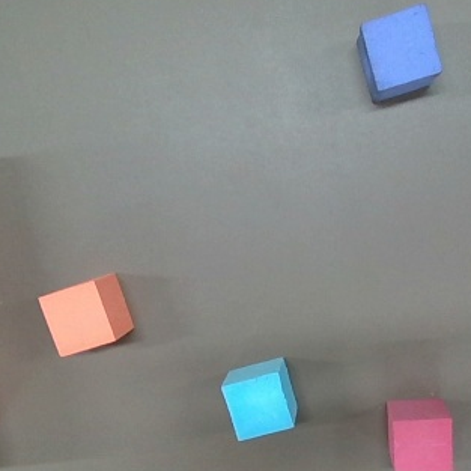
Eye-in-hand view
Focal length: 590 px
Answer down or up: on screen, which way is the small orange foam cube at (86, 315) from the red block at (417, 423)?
up
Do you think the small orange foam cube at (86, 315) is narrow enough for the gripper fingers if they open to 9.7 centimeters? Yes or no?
yes
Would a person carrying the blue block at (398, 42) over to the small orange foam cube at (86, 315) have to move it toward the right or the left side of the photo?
left
